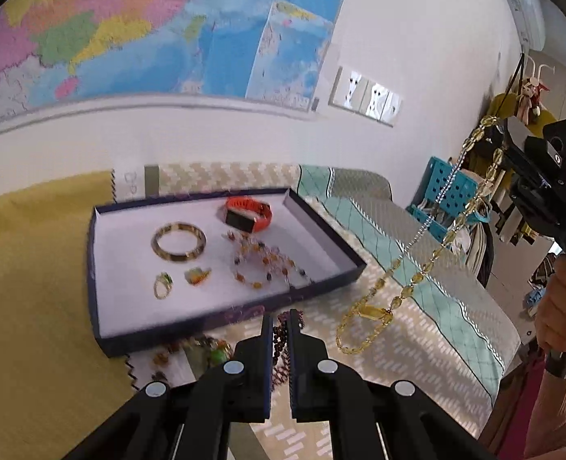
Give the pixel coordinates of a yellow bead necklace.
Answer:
(418,273)

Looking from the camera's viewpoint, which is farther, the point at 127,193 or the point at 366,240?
the point at 366,240

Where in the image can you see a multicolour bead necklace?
(264,265)

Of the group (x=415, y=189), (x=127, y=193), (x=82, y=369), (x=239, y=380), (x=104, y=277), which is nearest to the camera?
(x=239, y=380)

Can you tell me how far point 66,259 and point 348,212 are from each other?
461 millimetres

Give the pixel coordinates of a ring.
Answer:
(162, 285)

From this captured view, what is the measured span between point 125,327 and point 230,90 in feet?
1.162

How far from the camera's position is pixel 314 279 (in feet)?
0.957

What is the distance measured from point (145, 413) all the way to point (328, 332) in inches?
8.51

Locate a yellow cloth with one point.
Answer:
[12,281]

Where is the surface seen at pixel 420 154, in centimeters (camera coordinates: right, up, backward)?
(48.0, 27.7, -75.2)

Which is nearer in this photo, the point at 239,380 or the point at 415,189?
the point at 239,380

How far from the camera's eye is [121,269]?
0.219m

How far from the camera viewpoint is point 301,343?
0.085 metres

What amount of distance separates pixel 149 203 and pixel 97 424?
259 millimetres

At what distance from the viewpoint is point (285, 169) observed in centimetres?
47.5

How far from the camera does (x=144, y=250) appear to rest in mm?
248

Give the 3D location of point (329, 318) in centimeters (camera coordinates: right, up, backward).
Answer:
(5.1, -9.3, -25.2)

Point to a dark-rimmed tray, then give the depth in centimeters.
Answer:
(91,261), 18.5 centimeters

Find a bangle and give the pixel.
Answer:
(179,243)

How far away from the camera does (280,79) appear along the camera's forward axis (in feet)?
1.231

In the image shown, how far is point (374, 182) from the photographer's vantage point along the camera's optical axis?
2.100ft

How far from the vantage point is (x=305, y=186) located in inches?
20.41
